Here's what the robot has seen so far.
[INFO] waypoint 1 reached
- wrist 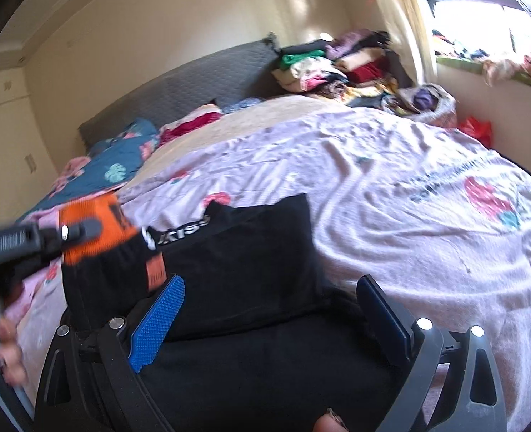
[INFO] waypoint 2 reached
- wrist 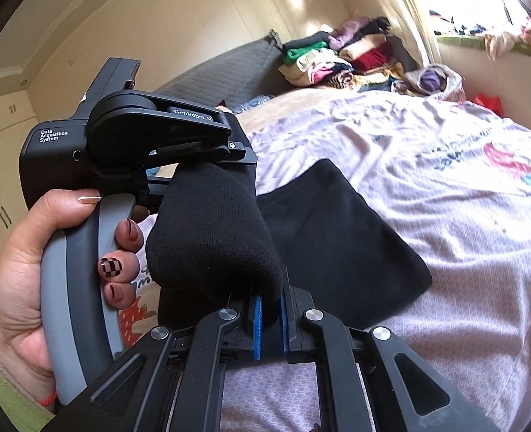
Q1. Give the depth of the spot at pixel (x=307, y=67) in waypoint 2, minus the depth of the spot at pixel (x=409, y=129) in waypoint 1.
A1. 860 millimetres

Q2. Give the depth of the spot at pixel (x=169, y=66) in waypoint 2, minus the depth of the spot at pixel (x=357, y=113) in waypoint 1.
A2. 1064 millimetres

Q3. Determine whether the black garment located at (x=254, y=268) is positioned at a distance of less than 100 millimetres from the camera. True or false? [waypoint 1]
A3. False

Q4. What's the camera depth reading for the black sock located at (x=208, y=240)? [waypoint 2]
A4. About 90 millimetres

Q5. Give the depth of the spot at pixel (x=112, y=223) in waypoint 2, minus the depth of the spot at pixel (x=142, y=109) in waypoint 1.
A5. -1522 millimetres

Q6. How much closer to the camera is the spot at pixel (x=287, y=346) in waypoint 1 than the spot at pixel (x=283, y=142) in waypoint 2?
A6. 366 millimetres

